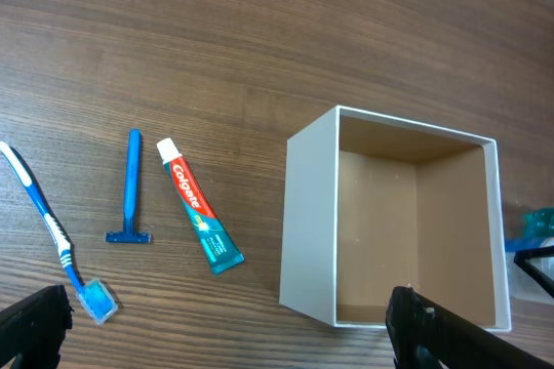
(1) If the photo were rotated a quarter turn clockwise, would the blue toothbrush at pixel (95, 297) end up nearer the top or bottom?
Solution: top
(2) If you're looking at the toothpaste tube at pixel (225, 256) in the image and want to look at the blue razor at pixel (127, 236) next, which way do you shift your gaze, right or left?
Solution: left
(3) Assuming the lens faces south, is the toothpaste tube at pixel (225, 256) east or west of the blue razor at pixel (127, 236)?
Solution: west
